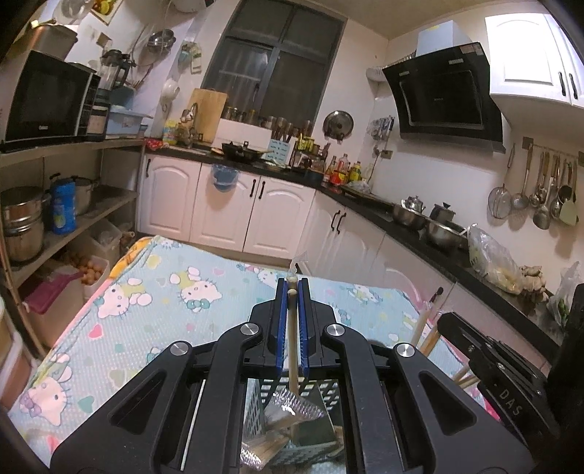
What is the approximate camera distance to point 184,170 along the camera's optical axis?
4.330 ft

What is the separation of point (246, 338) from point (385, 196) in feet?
5.860

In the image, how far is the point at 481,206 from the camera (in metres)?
0.862

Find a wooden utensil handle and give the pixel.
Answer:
[292, 350]

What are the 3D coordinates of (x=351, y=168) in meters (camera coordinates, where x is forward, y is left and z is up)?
(1.933, -0.540, 0.578)

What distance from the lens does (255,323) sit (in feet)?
0.262

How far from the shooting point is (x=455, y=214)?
1.029 meters

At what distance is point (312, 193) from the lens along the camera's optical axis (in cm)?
159.5

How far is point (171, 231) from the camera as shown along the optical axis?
1458 mm

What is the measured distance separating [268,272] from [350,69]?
2.237m

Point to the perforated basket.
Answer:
(325, 396)

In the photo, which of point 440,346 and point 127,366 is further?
point 440,346

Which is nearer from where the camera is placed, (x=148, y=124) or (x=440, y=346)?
(x=440, y=346)

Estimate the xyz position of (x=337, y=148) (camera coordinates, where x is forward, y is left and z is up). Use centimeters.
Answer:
(203.9, -43.9, 81.0)

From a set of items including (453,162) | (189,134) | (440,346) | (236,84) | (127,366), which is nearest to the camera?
(127,366)

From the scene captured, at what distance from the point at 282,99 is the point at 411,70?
1.239m

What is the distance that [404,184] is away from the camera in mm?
1476

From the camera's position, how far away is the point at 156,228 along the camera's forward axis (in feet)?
4.644

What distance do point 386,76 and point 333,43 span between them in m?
1.014

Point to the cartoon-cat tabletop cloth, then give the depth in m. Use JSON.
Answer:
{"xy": [146, 310], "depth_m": 0.303}
